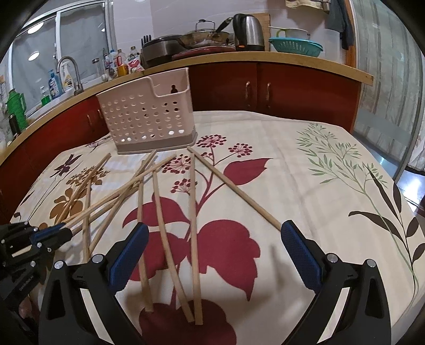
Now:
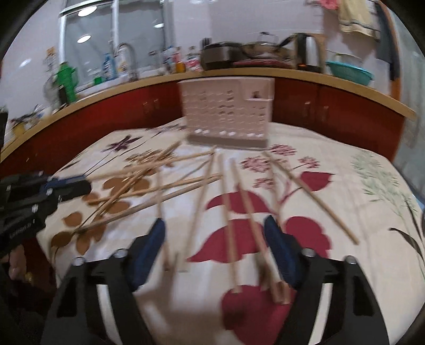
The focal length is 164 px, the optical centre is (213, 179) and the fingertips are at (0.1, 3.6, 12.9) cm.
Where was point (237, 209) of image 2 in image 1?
[150, 221]
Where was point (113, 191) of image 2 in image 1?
[56, 219]
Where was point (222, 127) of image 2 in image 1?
[142, 130]
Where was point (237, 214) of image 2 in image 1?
[149, 227]
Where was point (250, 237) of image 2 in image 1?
[160, 251]
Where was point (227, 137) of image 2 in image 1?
[150, 140]
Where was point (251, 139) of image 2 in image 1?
[172, 137]
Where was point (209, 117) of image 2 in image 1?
[128, 123]
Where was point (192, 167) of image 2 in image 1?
[117, 180]
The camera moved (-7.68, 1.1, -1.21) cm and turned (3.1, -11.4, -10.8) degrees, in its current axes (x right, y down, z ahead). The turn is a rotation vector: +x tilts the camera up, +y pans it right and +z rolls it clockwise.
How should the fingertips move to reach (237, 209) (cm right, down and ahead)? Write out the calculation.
Same point in image 1: (150, 221)
Lens distortion: too large to triangulate
Depth by eye ~ 20.1 cm
Right of the camera = (x - centre x) * depth / focal length = (237 - 213) * 20.1 / 164 = 2.9 cm
Down from the camera = (y - centre y) * depth / focal length = (209 - 179) * 20.1 / 164 = 3.7 cm
From the fingertips = (right, down, depth) - fingertips = (2.9, 3.7, 20.1) - (0.1, 3.6, 12.9) = (2.8, 0.1, 7.2) cm
If I closed now, would that point be between the fingertips? no
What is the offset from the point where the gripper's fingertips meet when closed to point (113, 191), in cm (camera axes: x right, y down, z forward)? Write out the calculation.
Same point in image 1: (56, 219)
Lens distortion: too large to triangulate
Depth by eye ~ 24.8 cm
Right of the camera ~ -17.6 cm
Down from the camera ~ 2.2 cm
From the fingertips = (right, down, depth) - fingertips = (-17.6, 2.2, 24.8) - (0.1, 3.6, 12.9) = (-17.7, -1.4, 11.9) cm
If I closed now, would that point be between the fingertips? no
